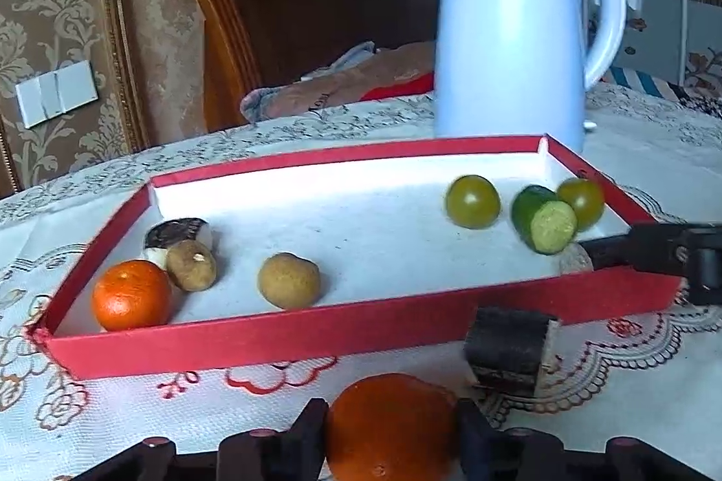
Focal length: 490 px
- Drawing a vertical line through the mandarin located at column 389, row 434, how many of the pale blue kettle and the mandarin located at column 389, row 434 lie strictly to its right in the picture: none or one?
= one
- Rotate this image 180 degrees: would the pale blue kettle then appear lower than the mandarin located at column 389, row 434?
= yes
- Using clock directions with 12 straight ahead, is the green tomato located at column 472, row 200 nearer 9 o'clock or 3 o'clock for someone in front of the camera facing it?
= 9 o'clock
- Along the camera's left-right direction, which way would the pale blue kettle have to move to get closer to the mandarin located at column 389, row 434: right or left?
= left
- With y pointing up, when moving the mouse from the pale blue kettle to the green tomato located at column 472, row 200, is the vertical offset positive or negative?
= negative
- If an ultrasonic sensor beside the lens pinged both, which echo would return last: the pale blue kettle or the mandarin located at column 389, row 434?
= the pale blue kettle
